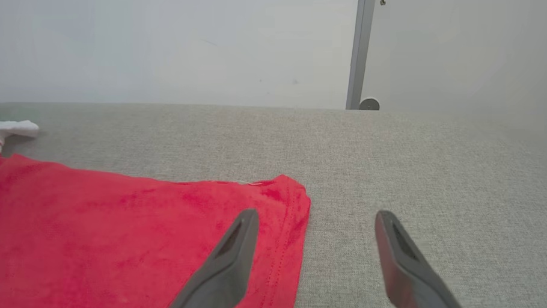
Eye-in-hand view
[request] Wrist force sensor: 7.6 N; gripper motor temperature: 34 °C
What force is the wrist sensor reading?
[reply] 7.6 N
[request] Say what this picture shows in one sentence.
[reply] A gripper's two fingers reach in over a grey surface where a piece of red fabric is lying.
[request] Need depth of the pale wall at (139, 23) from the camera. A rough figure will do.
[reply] 22 in, roughly.
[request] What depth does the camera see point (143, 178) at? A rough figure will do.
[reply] Point (143, 178) sits about 10 in away.
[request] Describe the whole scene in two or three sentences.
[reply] A red piece of fabric lies on a speckled grey surface, with two dark gripper fingers coming in from the bottom edge. Behind the surface are pale, smooth panels with a grey strip running up between them. Part of a white object shows at the left edge.
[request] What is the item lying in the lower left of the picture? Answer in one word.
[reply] Cloth
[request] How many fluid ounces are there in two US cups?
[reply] Two US cups hold 16 US fluid ounces.
